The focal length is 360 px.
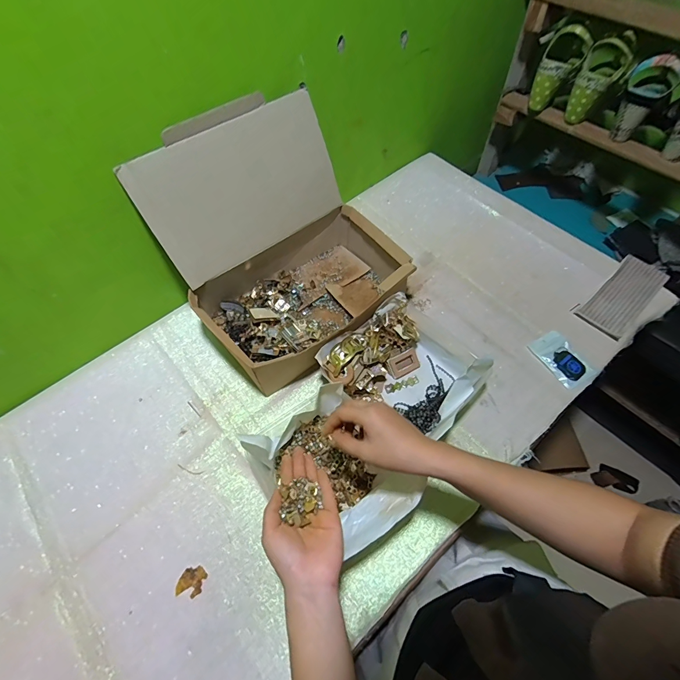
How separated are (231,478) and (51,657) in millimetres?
277

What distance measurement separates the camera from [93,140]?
0.440 metres

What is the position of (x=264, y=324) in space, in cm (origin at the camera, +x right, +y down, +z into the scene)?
(-12.8, -2.7, 60.3)

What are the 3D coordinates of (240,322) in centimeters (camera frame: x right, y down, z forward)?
(-17.4, -3.0, 62.8)

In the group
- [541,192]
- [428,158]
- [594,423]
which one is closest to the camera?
[428,158]

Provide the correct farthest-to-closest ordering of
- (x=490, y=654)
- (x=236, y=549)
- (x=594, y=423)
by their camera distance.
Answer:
(x=594, y=423)
(x=236, y=549)
(x=490, y=654)

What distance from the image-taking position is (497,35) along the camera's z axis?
810 millimetres

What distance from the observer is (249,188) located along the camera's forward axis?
0.580m

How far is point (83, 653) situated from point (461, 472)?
0.508m

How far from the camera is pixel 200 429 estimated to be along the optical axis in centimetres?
57.3

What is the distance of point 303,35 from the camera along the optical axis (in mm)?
524

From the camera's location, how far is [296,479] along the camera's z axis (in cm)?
42.1

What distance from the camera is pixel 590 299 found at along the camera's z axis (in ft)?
2.224

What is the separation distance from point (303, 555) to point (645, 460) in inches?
52.27

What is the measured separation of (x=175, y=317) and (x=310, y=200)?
0.331 metres

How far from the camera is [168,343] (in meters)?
0.650

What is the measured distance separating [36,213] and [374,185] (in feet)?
2.136

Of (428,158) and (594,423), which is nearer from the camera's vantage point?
(428,158)

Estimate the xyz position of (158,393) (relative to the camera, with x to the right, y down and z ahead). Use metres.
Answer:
(-0.305, 0.091, 0.604)

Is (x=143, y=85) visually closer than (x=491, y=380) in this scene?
Yes

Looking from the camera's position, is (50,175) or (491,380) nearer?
(50,175)

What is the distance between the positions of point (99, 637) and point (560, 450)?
4.008ft

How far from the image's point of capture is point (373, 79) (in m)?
0.647
